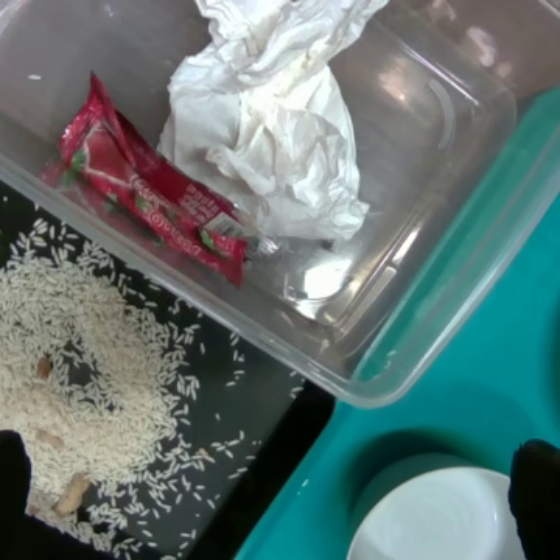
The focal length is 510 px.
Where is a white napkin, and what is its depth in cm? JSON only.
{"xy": [259, 131], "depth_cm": 25.3}
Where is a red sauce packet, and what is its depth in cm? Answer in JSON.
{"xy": [106, 153], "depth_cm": 25.6}
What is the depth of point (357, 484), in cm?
30.8
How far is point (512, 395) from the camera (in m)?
0.31
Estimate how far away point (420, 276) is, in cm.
28.8
